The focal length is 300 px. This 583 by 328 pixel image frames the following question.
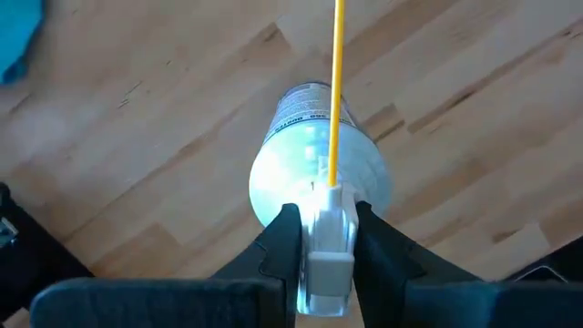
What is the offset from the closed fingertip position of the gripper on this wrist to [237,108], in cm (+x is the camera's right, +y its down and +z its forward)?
(-6.8, -7.8, 19.2)

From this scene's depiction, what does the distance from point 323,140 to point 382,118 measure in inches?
8.11

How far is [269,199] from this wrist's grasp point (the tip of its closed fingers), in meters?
0.027

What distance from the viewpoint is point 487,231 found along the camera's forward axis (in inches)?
13.75

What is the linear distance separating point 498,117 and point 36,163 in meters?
0.494

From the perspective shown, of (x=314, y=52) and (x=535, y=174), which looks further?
(x=535, y=174)

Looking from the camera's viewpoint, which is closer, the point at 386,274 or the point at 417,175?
the point at 386,274

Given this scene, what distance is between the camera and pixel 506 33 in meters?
0.287

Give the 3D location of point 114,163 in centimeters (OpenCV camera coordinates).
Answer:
(-19.2, -0.3, 31.3)

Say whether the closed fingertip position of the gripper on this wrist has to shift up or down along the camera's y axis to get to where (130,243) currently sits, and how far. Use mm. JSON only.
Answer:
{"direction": "down", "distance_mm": 71}

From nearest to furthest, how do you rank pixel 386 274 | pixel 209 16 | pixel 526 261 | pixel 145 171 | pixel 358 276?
1. pixel 386 274
2. pixel 358 276
3. pixel 209 16
4. pixel 145 171
5. pixel 526 261

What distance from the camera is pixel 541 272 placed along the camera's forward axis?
35.2cm

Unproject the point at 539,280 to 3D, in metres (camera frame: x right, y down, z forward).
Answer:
(0.293, 0.136, 0.348)

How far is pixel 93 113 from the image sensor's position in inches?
11.73

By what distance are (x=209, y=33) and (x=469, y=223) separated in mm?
353

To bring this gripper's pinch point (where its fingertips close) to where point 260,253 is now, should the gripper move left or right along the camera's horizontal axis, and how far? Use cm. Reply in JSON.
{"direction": "left", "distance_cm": 1.8}

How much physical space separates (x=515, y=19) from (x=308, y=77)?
0.209 m

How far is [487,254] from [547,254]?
76mm

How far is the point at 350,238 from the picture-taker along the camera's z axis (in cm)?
8.6

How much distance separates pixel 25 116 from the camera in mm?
297

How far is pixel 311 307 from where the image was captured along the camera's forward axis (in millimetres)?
89

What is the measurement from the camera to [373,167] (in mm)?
131

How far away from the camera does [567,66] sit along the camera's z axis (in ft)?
0.977

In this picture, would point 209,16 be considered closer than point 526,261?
Yes

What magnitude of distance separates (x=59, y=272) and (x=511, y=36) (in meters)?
0.529

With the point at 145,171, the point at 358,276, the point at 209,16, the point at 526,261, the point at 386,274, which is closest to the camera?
the point at 386,274

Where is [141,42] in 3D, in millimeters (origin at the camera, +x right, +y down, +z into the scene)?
(-146, -119, 281)
